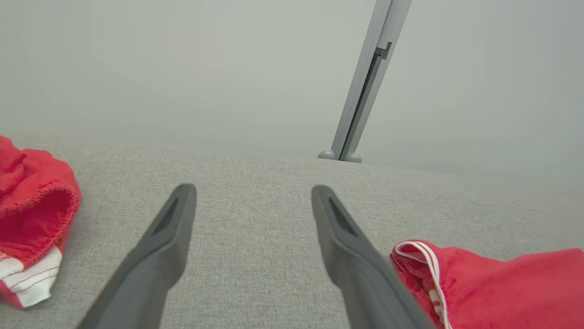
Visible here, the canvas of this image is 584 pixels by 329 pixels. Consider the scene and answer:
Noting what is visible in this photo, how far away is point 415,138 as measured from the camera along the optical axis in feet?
2.540

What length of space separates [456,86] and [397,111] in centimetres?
13.4

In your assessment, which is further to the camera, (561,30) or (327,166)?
(561,30)

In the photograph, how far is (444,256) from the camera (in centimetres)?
24.5

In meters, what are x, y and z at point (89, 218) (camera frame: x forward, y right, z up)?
(0.246, -0.176, -0.047)

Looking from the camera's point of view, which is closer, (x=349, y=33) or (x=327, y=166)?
(x=327, y=166)

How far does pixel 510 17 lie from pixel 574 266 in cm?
57.6

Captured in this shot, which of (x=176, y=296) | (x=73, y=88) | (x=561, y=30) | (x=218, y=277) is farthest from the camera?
(x=561, y=30)

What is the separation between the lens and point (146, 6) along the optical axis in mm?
551

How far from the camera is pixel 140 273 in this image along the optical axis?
0.220 feet

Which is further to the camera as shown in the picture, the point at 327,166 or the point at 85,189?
the point at 327,166

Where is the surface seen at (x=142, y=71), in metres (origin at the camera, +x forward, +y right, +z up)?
(0.607, -0.309, 0.193)

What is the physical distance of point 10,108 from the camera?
605 mm

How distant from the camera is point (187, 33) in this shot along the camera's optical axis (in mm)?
585

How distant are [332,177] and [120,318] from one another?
1.161ft

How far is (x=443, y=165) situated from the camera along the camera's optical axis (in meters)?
0.822

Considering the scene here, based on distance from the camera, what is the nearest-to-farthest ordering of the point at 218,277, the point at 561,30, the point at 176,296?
the point at 176,296 → the point at 218,277 → the point at 561,30

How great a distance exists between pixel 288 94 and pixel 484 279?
0.521 m

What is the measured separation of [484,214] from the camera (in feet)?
1.270

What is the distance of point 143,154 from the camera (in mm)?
366

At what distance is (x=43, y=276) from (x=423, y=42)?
2.368 ft

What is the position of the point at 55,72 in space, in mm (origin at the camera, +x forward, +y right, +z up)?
(583, -489, 192)

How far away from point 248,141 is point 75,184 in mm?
491
